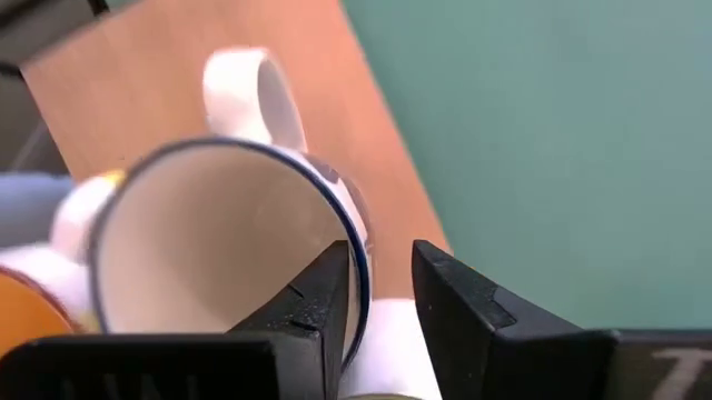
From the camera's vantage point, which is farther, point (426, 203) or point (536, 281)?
point (536, 281)

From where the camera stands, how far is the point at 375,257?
207mm

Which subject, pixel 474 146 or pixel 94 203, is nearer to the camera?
pixel 94 203

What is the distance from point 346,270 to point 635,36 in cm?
36.2

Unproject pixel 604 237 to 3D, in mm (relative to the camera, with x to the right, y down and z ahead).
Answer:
(230, 34, 328)

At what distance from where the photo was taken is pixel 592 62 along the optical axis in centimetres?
31.3

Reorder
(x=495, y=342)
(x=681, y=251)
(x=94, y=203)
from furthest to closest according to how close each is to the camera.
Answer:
(x=681, y=251)
(x=94, y=203)
(x=495, y=342)

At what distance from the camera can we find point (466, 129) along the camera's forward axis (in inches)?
13.19

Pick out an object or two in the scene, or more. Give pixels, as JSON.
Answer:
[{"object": "handle", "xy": [250, 90]}]

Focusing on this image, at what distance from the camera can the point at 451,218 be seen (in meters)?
0.347

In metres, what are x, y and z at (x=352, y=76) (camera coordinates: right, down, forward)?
(-0.001, -0.068, 0.198)

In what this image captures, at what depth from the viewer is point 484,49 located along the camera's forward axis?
1.065 ft

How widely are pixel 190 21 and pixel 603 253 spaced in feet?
1.240

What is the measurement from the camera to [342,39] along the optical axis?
197 mm

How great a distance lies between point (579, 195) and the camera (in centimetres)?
32.8

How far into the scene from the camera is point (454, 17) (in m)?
0.325

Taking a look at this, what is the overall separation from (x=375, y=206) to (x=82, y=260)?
13.4cm

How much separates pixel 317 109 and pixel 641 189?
0.304 metres
